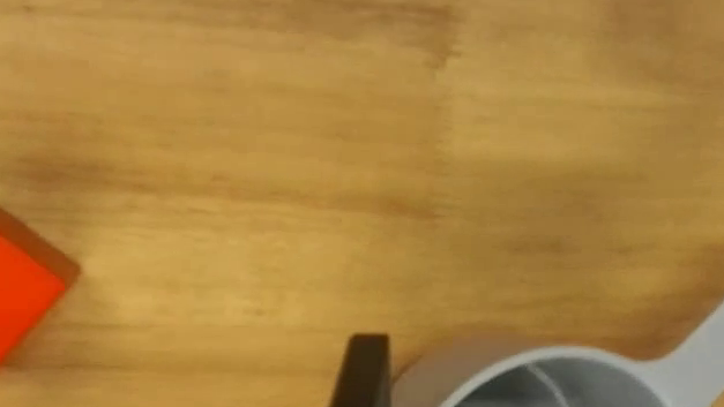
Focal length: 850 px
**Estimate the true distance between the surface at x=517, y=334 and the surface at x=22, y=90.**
158 millimetres.

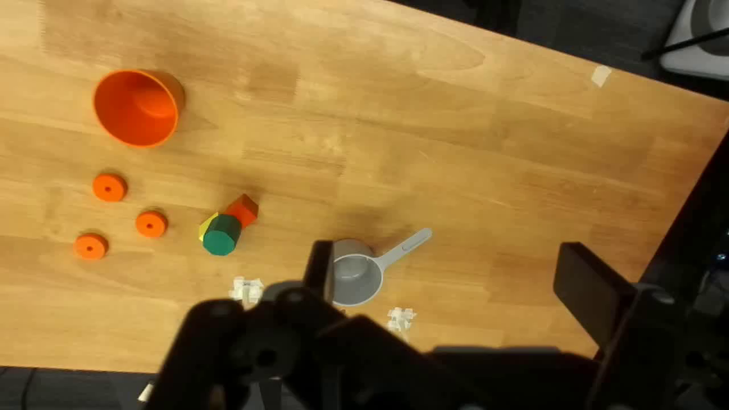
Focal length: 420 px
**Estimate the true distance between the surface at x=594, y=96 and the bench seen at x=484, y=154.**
172 millimetres.

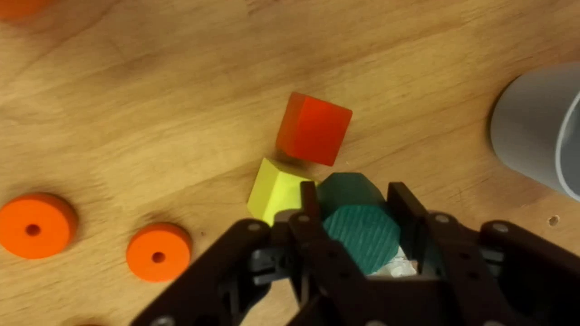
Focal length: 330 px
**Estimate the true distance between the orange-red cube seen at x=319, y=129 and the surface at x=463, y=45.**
121 millimetres.

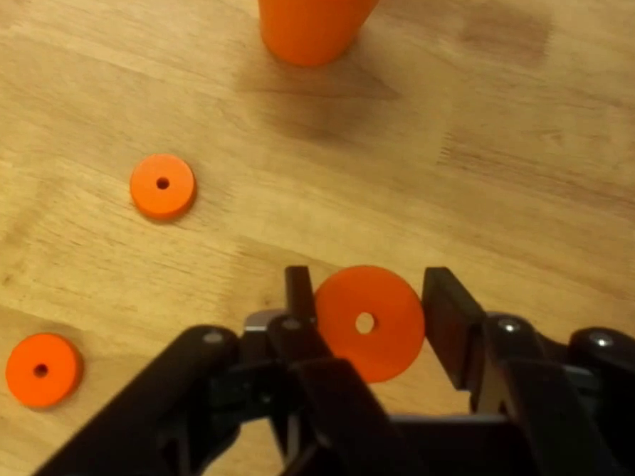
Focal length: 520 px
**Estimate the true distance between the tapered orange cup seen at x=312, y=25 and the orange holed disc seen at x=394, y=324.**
172 millimetres.

